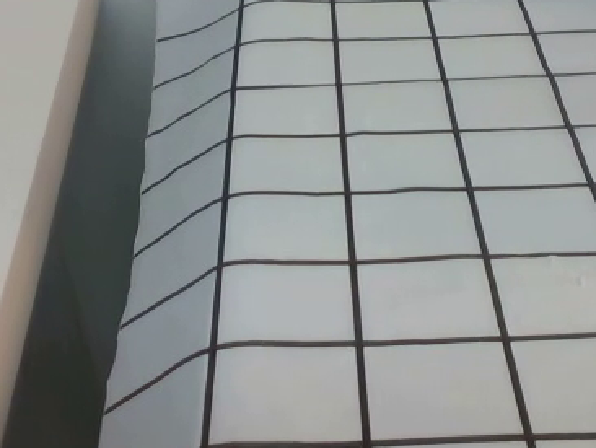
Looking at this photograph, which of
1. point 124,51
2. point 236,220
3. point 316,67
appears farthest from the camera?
point 124,51

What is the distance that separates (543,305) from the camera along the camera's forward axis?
329 mm

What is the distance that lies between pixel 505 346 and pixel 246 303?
0.087 metres

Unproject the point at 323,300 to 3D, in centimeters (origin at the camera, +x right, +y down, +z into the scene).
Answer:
(0.9, 2.6, 33.4)

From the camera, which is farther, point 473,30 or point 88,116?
point 88,116

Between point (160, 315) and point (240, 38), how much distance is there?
0.575 ft

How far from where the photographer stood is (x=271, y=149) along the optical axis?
40.2 centimetres

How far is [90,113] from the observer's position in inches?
24.33

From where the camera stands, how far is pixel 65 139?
0.447 metres

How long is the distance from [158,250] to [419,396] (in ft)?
0.409

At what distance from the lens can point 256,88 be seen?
1.435 feet

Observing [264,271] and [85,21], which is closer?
[264,271]

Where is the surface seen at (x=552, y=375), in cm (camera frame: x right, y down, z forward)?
(7.9, 4.7, 30.6)

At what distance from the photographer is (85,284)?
27.35 inches

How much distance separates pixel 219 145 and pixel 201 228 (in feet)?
0.168

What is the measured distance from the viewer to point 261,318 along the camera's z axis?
0.329 metres

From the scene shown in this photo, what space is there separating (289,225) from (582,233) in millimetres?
107

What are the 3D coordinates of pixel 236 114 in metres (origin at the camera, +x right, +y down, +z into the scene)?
(-0.026, -0.047, 0.424)

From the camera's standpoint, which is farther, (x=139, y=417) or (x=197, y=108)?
(x=197, y=108)

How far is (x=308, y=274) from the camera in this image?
0.344 meters

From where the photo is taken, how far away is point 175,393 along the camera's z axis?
0.312 m

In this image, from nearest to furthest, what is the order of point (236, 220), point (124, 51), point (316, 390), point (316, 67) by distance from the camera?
point (316, 390), point (236, 220), point (316, 67), point (124, 51)

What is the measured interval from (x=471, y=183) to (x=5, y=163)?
0.611 ft
